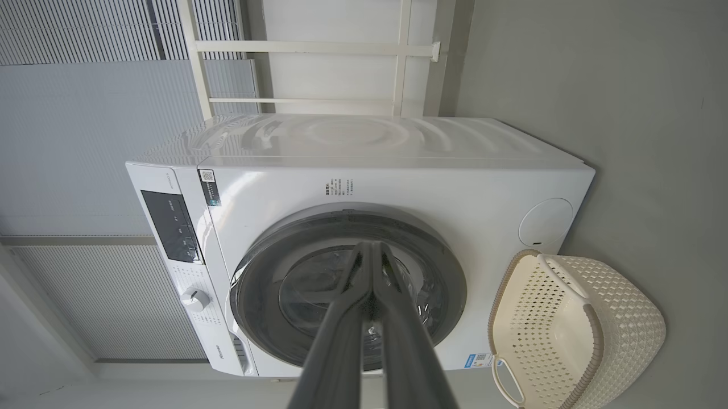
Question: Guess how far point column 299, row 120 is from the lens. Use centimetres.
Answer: about 66.9 centimetres

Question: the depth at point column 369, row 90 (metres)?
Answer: about 1.117 metres

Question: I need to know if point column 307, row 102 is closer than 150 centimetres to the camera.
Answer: yes

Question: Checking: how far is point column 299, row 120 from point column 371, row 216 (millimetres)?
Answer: about 364 millimetres

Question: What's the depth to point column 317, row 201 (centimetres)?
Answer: about 45.5 centimetres

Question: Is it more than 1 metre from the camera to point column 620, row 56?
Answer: no

